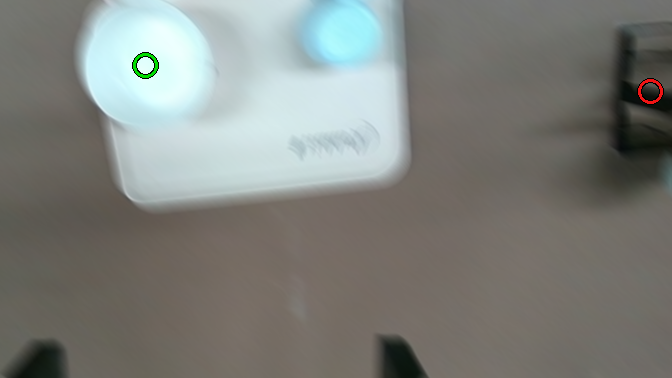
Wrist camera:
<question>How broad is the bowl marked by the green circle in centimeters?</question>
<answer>12</answer>
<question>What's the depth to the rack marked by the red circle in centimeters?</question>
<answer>50</answer>
